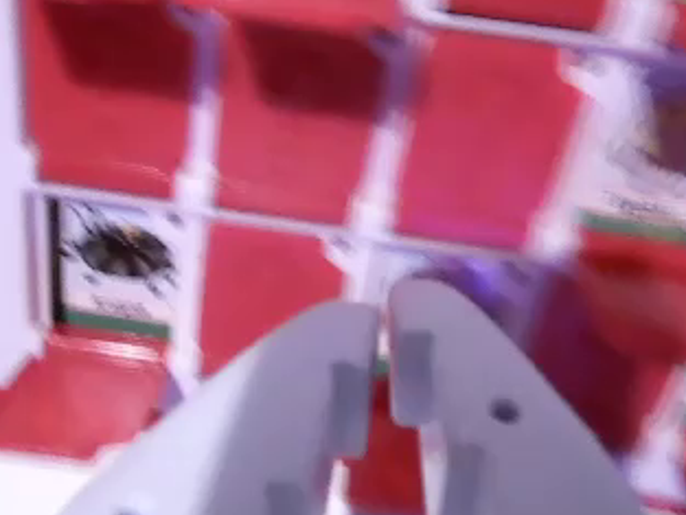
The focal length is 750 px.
The distance from the camera to the blurred purple card located at column 474, row 275 is 140 millimetres.
The range from the camera to the spot at column 296, row 290 is 143 millimetres.
In this image, the depth of the spot at column 136, row 119 is roughly 127 millimetres.
The estimated depth of the spot at column 101, row 158 from the camera is 131 millimetres.
In this photo, of the spot at column 145, row 303 and the spot at column 93, row 86, the more distant one is the spot at column 145, row 303.
Between the spot at column 581, row 487 and the spot at column 397, row 452, the one that comes first in depth is the spot at column 581, row 487.
The straight-line distance between the blurred purple card located at column 474, row 275 and the spot at column 145, row 303 is 66 millimetres.
A string stretched from the spot at column 101, row 158 to the spot at column 136, row 119 would measure 10 millimetres.
